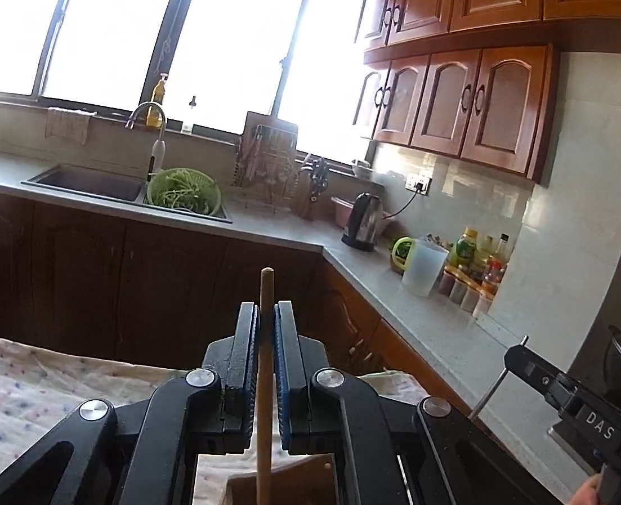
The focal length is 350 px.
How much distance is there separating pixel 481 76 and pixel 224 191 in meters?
1.209

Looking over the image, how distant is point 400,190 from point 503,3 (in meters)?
1.164

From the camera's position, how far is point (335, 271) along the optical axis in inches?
47.40

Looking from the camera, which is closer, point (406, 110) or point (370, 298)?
point (370, 298)

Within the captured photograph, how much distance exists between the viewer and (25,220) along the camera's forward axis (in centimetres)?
88.7

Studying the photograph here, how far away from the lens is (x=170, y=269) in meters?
1.152

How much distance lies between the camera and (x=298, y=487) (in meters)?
0.242

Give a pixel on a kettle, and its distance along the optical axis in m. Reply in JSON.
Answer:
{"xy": [363, 220], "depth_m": 1.423}

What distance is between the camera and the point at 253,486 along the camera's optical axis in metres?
0.233

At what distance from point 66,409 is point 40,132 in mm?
1508

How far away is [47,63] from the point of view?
4.025 feet

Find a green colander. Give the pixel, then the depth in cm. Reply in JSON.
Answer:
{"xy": [183, 192], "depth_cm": 132.3}

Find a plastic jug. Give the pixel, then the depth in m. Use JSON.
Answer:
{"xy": [423, 268], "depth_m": 1.100}

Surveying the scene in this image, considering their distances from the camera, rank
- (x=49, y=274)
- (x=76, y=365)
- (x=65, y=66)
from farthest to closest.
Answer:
(x=65, y=66)
(x=49, y=274)
(x=76, y=365)

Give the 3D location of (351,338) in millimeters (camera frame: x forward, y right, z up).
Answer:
(1057, 131, -267)

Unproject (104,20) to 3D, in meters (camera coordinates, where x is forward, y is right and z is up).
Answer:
(1.280, -1.046, 1.215)

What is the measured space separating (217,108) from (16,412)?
1.691 m

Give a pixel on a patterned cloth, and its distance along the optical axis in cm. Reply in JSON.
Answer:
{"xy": [14, 406], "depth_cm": 29.7}

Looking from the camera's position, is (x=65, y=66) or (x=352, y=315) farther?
(x=65, y=66)

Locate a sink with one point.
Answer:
[88, 184]

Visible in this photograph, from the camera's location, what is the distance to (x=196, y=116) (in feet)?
5.335

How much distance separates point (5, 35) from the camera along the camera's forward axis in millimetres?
1041

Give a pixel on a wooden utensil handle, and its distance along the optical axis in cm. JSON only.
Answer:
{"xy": [265, 418], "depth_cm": 11.9}
